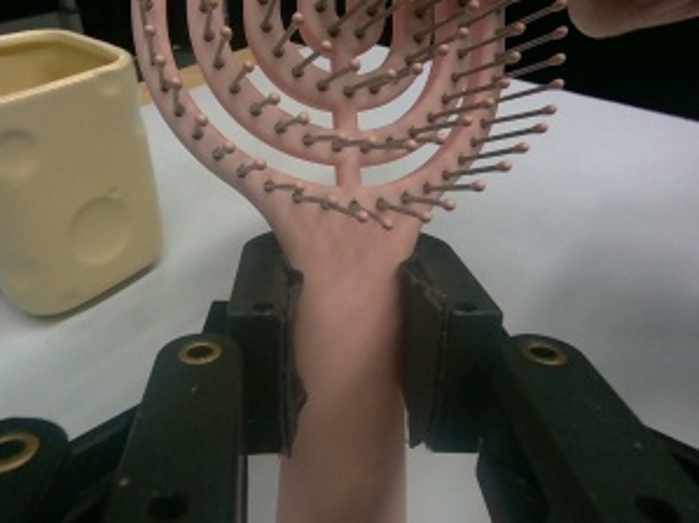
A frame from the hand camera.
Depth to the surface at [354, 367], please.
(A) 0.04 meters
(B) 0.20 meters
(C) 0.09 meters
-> C
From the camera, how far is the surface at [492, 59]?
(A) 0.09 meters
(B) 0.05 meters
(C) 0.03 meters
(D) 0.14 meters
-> A
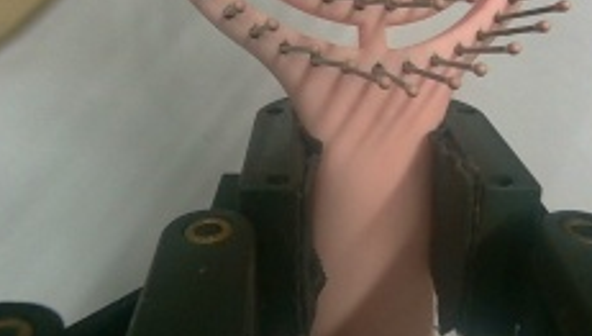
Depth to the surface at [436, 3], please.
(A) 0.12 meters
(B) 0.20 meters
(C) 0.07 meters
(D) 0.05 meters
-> C
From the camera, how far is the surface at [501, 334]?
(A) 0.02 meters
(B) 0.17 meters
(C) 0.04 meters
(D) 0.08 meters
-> D
